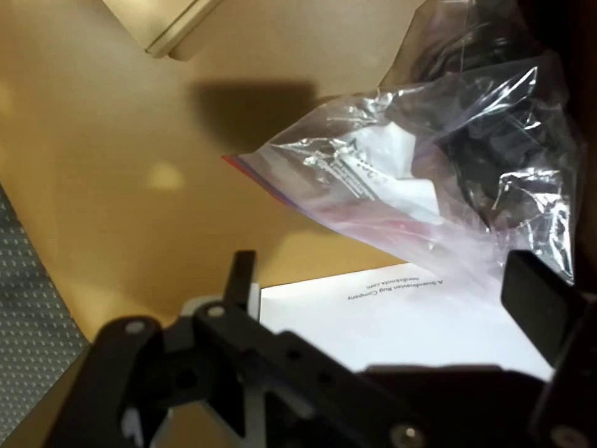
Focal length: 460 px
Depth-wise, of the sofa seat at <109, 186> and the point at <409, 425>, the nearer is the point at <409, 425>.
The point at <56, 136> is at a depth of 377 mm.
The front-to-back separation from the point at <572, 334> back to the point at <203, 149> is 266 mm.
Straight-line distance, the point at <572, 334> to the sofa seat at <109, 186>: 371 mm.
